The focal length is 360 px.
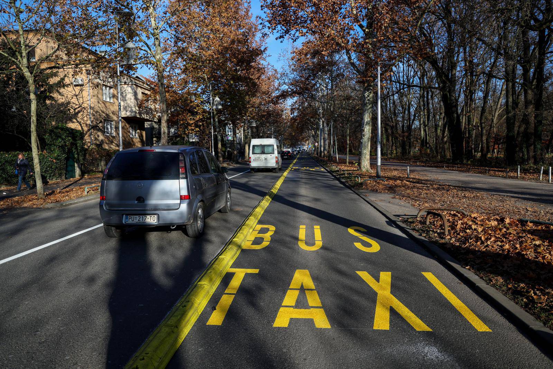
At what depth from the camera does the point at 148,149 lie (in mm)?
6559

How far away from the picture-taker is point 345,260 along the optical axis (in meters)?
5.62

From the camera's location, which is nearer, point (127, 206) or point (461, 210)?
point (127, 206)

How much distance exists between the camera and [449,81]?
29.1 metres

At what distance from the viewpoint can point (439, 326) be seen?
350 cm

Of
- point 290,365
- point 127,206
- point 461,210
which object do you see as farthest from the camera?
point 461,210

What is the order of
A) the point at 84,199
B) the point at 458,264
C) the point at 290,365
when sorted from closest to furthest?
the point at 290,365, the point at 458,264, the point at 84,199

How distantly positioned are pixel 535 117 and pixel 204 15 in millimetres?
23305

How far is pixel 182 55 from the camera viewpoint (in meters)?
21.3

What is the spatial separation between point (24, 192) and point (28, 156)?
3867 mm

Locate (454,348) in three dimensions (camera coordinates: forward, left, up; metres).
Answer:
(3.12, -1.54, -1.41)

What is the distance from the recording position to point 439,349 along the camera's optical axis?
3084mm

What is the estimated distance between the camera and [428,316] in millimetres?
3727

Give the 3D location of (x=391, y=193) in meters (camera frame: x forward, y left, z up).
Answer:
(13.67, -4.36, -0.34)

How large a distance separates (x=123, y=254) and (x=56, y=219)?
15.7 feet

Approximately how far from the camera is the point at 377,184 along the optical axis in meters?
15.9

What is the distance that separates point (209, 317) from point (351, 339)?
1.42 meters

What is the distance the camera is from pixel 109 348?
10.0 feet

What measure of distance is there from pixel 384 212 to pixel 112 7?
14291mm

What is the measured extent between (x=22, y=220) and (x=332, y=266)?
27.7 ft

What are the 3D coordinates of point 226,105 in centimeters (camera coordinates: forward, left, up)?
(3434, 471, 752)

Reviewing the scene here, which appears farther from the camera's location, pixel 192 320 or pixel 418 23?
pixel 418 23

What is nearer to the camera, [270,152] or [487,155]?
[270,152]
